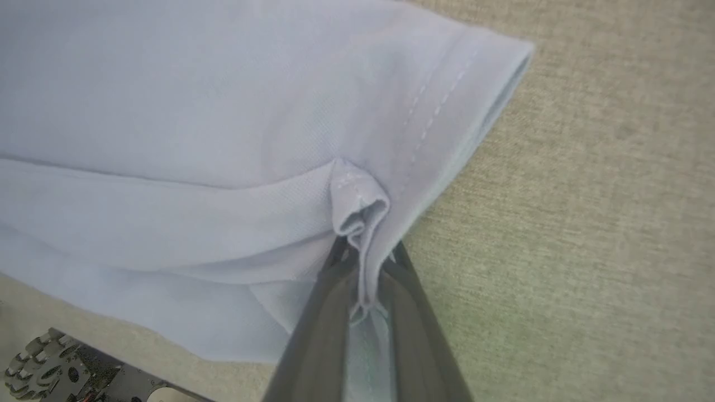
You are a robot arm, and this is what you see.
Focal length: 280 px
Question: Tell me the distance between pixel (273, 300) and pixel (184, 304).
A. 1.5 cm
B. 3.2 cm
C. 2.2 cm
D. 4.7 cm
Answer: D

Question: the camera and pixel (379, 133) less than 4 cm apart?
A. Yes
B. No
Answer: B

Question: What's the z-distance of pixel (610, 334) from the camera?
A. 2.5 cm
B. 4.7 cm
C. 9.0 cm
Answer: C

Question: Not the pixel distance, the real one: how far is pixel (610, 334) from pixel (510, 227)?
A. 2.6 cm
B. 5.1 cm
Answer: B

